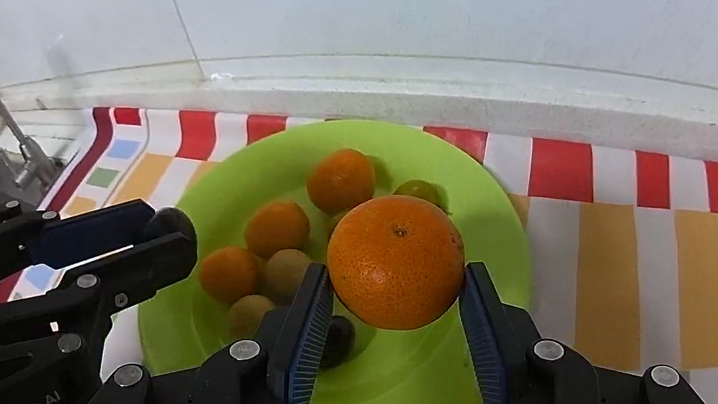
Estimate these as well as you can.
If the striped cloth at <716, 269> were slid straight up to the top edge of the photo, would it still be in the left half?
=> no
Suppose two grippers wait at opposite side edges of the image. Which one, right or left, has the shorter reach to the striped cloth at <716, 269>?
=> right
